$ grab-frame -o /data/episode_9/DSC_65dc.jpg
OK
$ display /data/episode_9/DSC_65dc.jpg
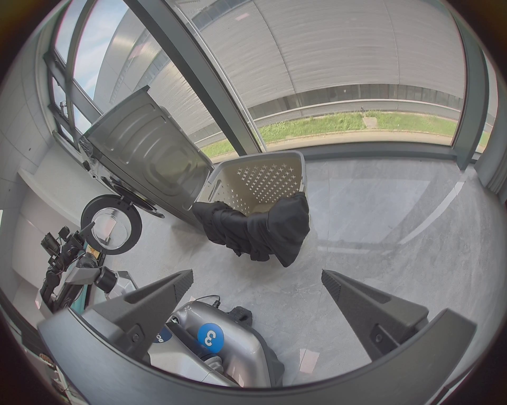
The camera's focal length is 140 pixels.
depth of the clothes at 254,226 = 348 millimeters.
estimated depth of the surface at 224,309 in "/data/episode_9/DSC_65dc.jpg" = 566 millimeters.
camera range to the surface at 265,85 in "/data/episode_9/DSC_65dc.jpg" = 549 millimeters.
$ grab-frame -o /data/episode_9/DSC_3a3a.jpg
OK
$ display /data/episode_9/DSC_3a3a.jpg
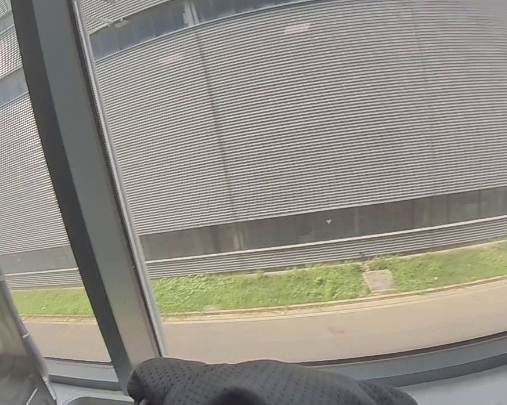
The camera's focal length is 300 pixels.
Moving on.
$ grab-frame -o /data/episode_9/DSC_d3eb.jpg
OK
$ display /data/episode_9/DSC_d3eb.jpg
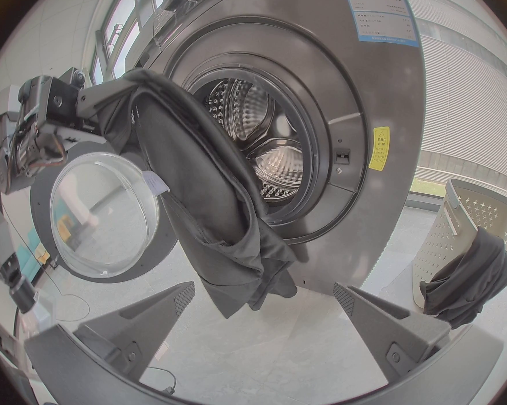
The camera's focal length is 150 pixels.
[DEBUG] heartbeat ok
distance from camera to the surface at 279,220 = 310 millimeters.
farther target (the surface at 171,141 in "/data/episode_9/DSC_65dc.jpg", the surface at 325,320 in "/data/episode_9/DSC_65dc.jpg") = The surface at 171,141 in "/data/episode_9/DSC_65dc.jpg".
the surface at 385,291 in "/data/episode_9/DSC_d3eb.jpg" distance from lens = 345 millimeters.
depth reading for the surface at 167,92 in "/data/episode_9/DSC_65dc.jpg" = 627 millimeters.
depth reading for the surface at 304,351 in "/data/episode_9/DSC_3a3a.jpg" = 782 millimeters.
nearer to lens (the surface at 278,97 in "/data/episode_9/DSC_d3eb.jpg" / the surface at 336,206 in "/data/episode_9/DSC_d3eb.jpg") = The surface at 278,97 in "/data/episode_9/DSC_d3eb.jpg".
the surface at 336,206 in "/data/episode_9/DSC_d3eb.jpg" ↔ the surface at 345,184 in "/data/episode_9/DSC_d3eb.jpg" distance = 41 millimeters.
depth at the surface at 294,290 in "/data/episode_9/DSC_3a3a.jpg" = 748 millimeters.
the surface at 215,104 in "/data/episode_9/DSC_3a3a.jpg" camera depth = 643 millimeters.
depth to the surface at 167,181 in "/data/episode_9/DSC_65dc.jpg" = 554 millimeters.
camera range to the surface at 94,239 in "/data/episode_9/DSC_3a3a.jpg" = 605 millimeters.
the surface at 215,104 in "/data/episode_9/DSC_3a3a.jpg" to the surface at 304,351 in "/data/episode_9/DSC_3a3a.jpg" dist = 671 millimeters.
